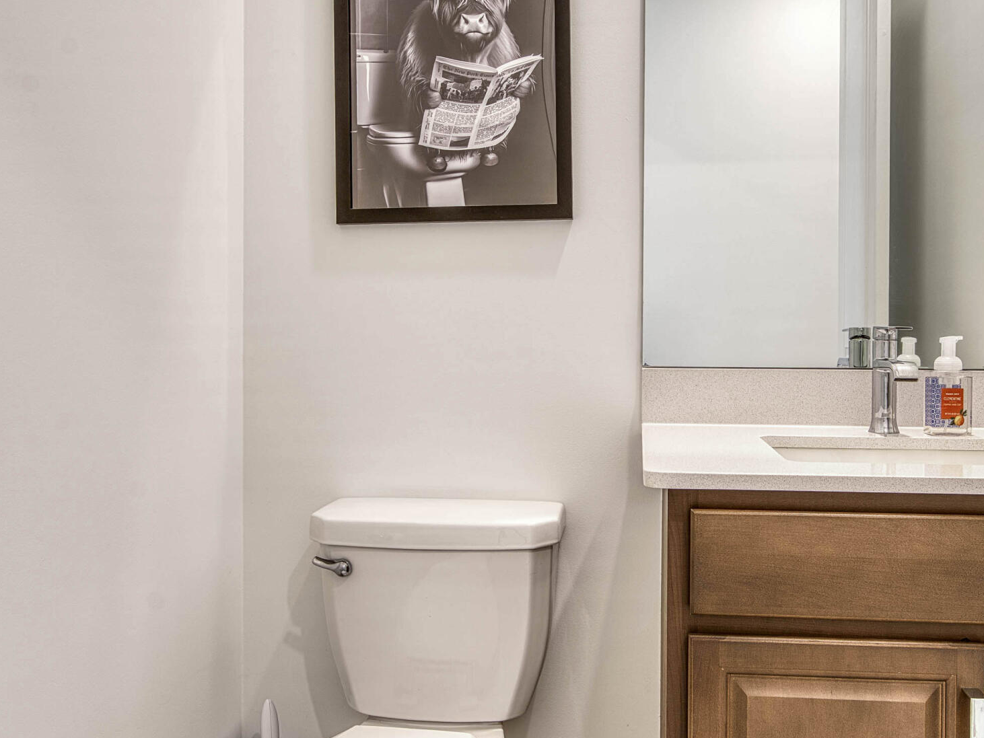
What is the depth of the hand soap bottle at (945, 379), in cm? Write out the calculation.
Endpoints: (947, 335), (947, 434)
Real span ≈ 16.4 cm
Span in the image = 434 - 335 = 99 px
Focal length ≈ 840 px
Distance = focal length × real span / span in the image = 840 × 16.4 / 99 = 139.2 cm
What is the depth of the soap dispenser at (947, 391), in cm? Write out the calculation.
Endpoints: (947, 335), (947, 434)
Real span ≈ 16.4 cm
Span in the image = 434 - 335 = 99 px
Distance = focal length × real span / span in the image = 840 × 16.4 / 99 = 139.2 cm
